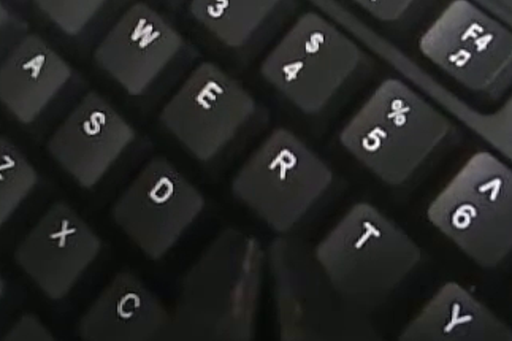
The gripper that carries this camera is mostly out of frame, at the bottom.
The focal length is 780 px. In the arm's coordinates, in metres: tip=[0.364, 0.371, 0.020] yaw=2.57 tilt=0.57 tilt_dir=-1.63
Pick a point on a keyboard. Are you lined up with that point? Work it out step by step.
Keyboard: pixel (186, 18)
Spot straight below the gripper: (287, 321)
Error right in the image ≈ -0.021 m
Error up in the image ≈ 0.055 m
Image right, in the arm's axes = (cos(yaw), sin(yaw)) = (cos(2.57), sin(2.57)) = (-0.841, 0.541)
Image up, in the arm's axes = (-sin(yaw), cos(yaw)) = (-0.541, -0.841)
Move = error right · image right + error up · image up = -0.021 · (-0.841, 0.541) + 0.055 · (-0.541, -0.841) = (-0.012, -0.058) m
Goal = tip + move = (0.364, 0.371) + (-0.012, -0.058) = (0.352, 0.313) m
Length of the move = √((-0.012)² + (-0.058)²) = 0.059 m
Lined up (within 0.02 m)? 0.059 ≥ 0.02, so no
